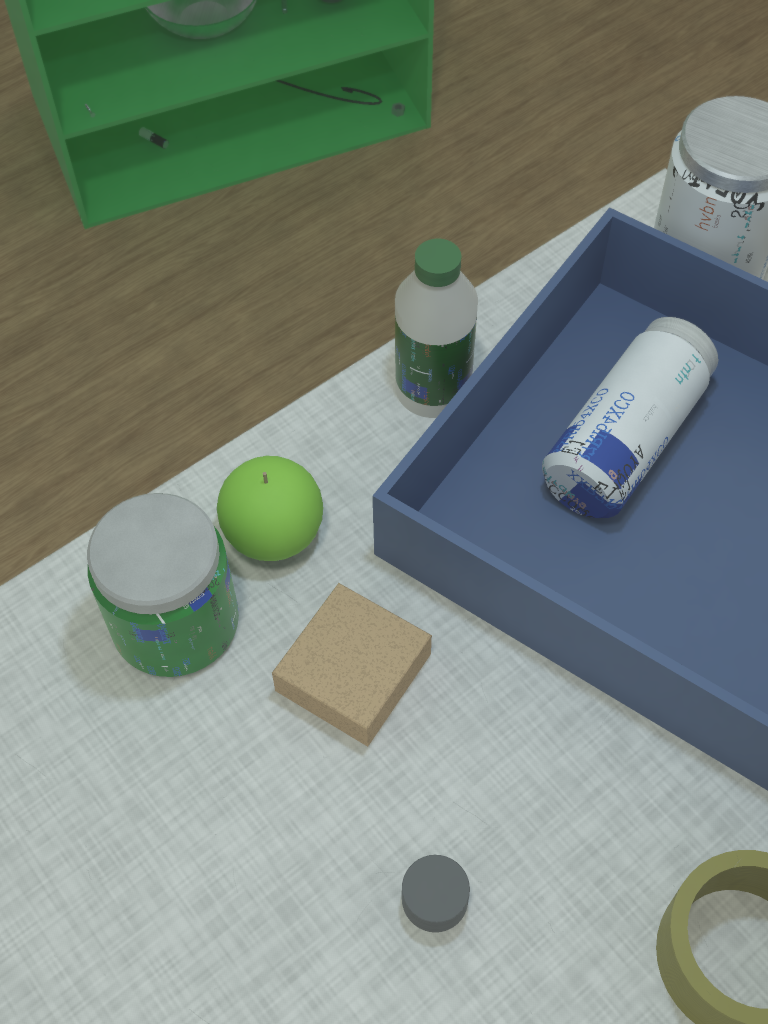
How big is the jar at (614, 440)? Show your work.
Real size ≈ 15.7 cm
Edges: (566, 505), (699, 328)
Size in the image = √((699 - 566)² + (505 - 328)²) = 221 px
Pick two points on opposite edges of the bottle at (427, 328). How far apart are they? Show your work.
Real size ≈ 5.4 cm
Edges: (395, 328), (475, 328)
Size in the image = 475 - 395 = 80 px
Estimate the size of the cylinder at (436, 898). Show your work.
Real size ≈ 4.3 cm
Edges: (436, 855), (436, 932)
Size in the image = 932 - 855 = 77 px
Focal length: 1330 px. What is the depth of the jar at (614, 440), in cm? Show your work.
Depth = focal length × real size / size in the image = 1330 × 15.7 / 221 = 94.5 cm
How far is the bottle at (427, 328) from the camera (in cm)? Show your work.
Depth = focal length × real size / size in the image = 1330 × 5.4 / 80 = 89.8 cm
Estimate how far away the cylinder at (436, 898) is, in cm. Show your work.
Depth = focal length × real size / size in the image = 1330 × 4.3 / 77 = 74.3 cm
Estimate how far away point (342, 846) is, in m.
0.796
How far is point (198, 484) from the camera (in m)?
0.932
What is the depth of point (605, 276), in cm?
101.1
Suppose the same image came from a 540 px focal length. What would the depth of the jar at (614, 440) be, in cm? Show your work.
Depth = focal length × real size / size in the image = 540 × 15.7 / 221 = 38.4 cm
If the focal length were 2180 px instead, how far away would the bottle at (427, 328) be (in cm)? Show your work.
Depth = focal length × real size / size in the image = 2180 × 5.4 / 80 = 147.2 cm
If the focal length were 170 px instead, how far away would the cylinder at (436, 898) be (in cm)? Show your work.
Depth = focal length × real size / size in the image = 170 × 4.3 / 77 = 9.5 cm
